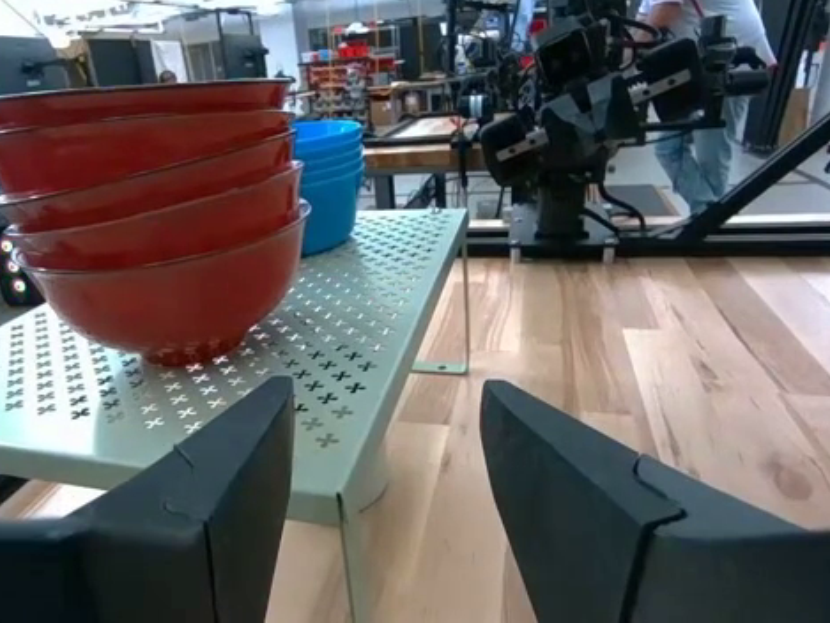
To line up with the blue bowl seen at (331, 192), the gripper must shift left.
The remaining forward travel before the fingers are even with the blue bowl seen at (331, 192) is 25.6 centimetres.
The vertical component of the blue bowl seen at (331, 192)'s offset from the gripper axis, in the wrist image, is 0.3 centimetres up.
